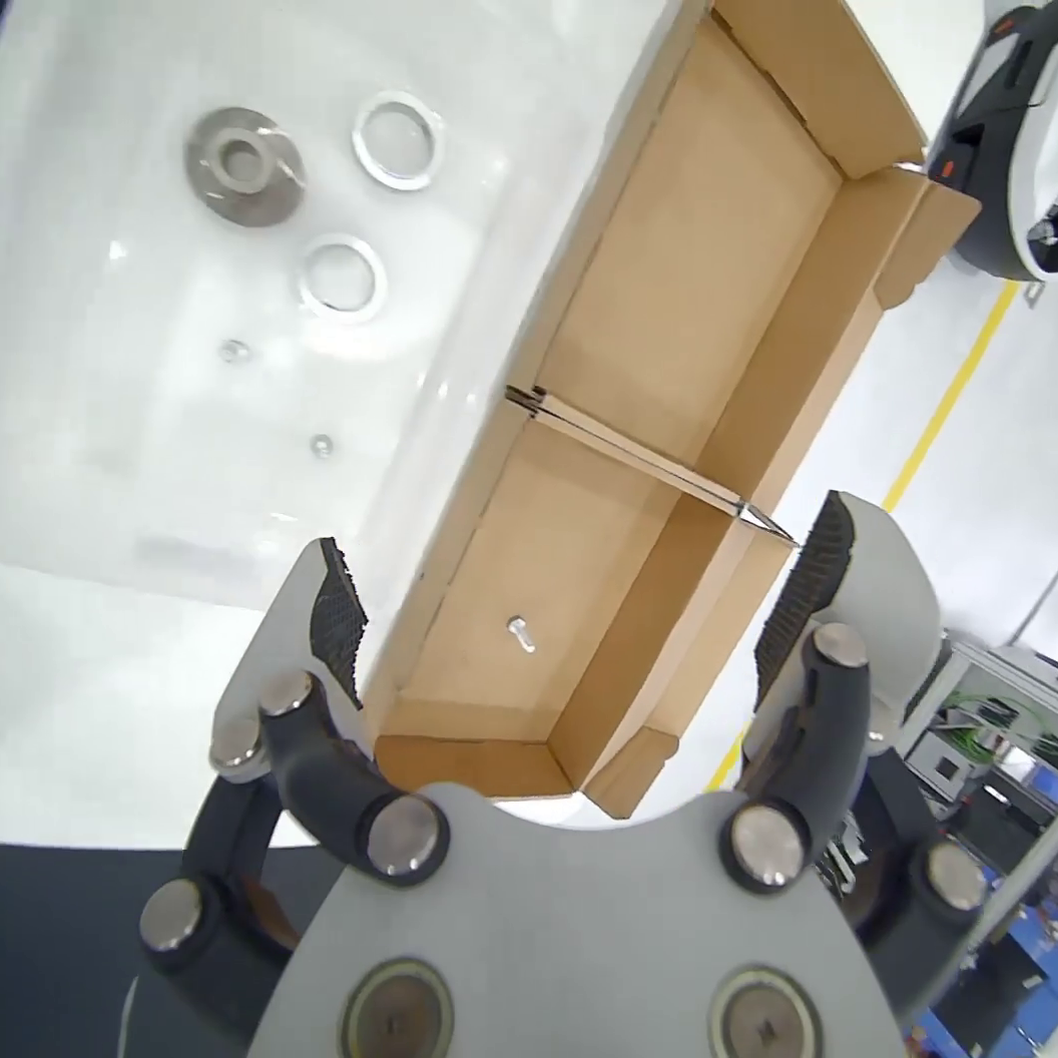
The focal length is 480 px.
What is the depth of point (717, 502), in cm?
39.6
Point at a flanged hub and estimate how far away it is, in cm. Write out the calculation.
Position in the image: (242, 167)
Edge pixels: (207, 207), (282, 132)
Apparent size = sqrt((282 - 207)^2 + (207 - 132)^2) = 106 px
Real size ≈ 5.5 cm
Distance = focal length * real size / apparent size = 480 * 5.5 / 106 = 24.9 cm
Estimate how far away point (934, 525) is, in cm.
207.9
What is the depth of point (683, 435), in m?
0.44
